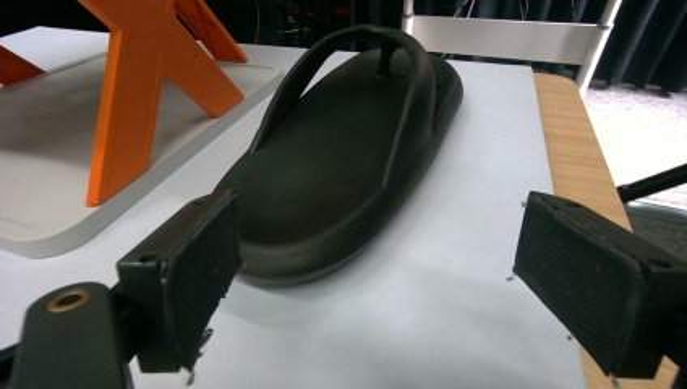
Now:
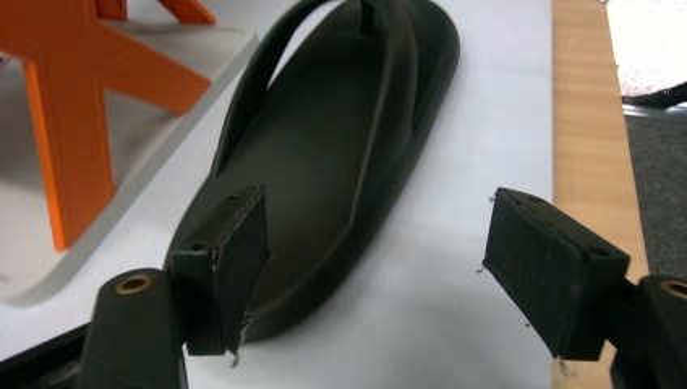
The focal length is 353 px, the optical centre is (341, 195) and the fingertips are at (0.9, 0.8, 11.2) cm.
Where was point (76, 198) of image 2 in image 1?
[119, 160]
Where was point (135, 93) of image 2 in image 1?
[186, 85]
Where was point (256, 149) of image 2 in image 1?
[291, 136]
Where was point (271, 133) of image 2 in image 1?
[303, 128]
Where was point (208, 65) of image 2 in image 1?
[240, 88]
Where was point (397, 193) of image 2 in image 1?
[417, 183]
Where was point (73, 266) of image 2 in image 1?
[102, 223]
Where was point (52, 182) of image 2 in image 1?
[103, 145]
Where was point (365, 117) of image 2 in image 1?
[387, 123]
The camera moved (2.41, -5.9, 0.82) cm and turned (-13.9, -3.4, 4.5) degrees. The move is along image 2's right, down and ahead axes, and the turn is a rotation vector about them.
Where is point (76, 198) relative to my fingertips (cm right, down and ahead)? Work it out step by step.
Match in image 1: (119, 160)
Lens distortion: small
With the camera's turn undone = (119, 160) rotated by (13.9, 3.4, -4.5) degrees = (132, 90)
Disparity in y = 90 - 198 = -108 px
Pixels from centre = 90 - 195 = -105 px
Depth = (focal length * move down - pixels from centre * move ahead) / disparity = (353 * (-5.9) - (-105) * 0.82) / (-108) = (-2082.7 - (-86.1)) / (-108) = -1996.6 / (-108) = 18.5 cm
Right of the camera ~ -14.1 cm
Down from the camera ~ 0.2 cm
From the fingertips = (right, down, depth) - fingertips = (-14.1, 0.2, 18.5) - (0.9, 0.8, 11.2) = (-15.0, -0.6, 7.3) cm
Between the fingers? no
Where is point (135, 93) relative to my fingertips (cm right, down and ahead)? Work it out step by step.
Match in image 1: (186, 85)
Lens distortion: small
With the camera's turn undone = (186, 85) rotated by (13.9, 3.4, -4.5) degrees = (183, -1)
Disparity in y = -1 - 93 = -94 px
Pixels from centre = -1 - 195 = -196 px
Depth = (focal length * move down - pixels from centre * move ahead) / disparity = (353 * (-5.9) - (-196) * 0.82) / (-94) = (-2082.7 - (-160.72)) / (-94) = -1921.98 / (-94) = 20.4 cm
Right of the camera ~ -12.1 cm
Down from the camera ~ -6.0 cm
From the fingertips = (right, down, depth) - fingertips = (-12.1, -6.0, 20.4) - (0.9, 0.8, 11.2) = (-13.0, -6.8, 9.2) cm
Between the fingers? no
